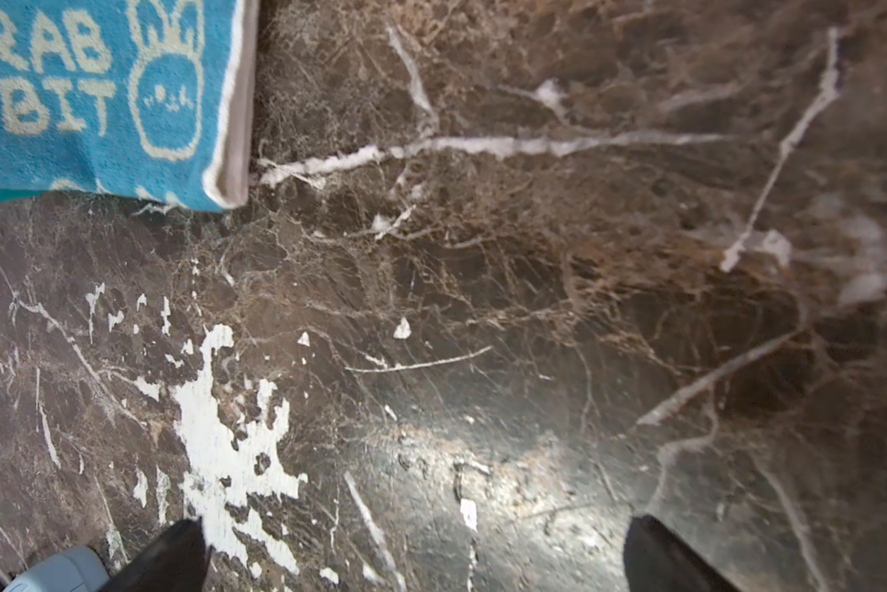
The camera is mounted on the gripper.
1. Would a 10 centimetres advance of the TCP along its approach vector fall short of the blue towel at (x=25, y=46)?
yep
2. Is the blue towel at (x=25, y=46) leftward or rightward of the gripper?
left
3. What vertical offset, in the gripper frame, lies between the blue towel at (x=25, y=46) and the gripper's approach axis, in cm?
9.3 up
